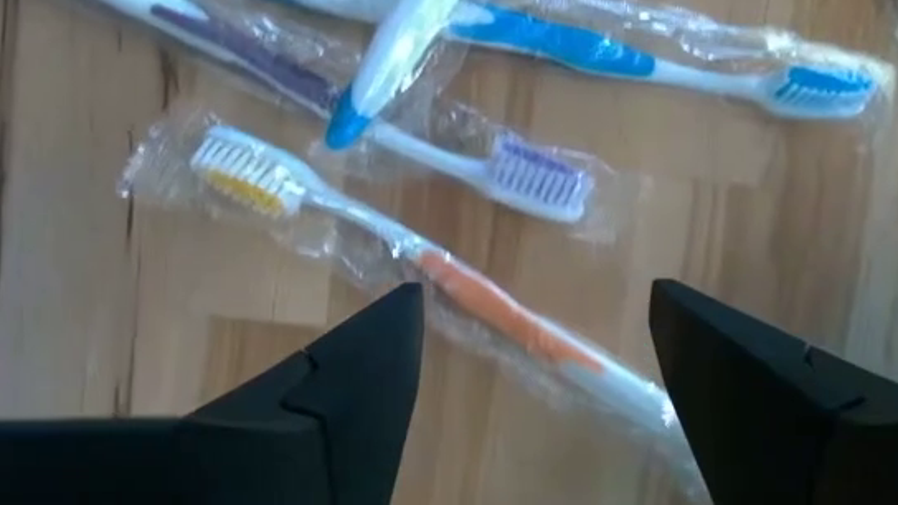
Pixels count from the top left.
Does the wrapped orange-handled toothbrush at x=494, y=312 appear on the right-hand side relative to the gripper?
Nope.
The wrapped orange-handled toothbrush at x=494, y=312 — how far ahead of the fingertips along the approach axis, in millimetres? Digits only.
34
